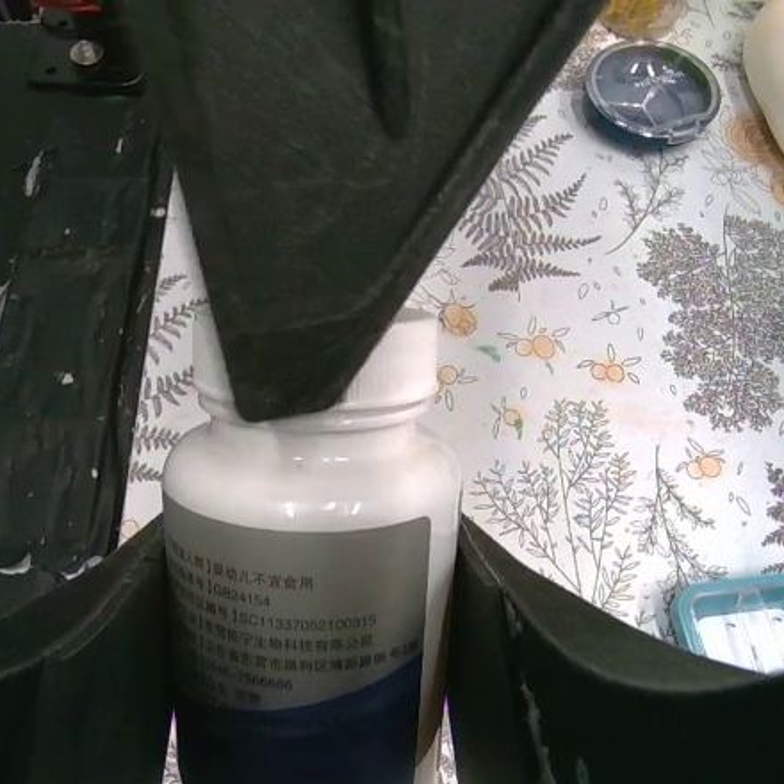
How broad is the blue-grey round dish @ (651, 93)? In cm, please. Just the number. 7.4
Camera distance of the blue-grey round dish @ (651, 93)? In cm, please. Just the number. 39.2
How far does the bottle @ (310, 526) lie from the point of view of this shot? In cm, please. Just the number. 9.7
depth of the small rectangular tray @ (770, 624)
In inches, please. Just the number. 11.5
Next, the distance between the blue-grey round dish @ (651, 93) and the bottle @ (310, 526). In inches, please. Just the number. 16.0
